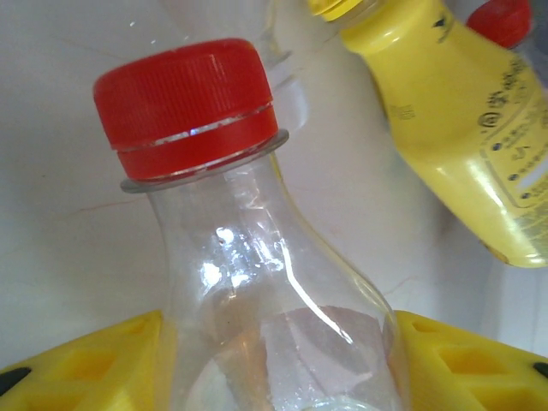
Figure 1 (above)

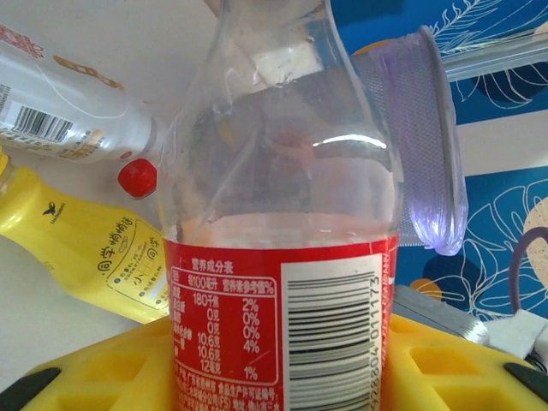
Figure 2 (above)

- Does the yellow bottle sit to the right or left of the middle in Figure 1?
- right
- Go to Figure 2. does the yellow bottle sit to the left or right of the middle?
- left
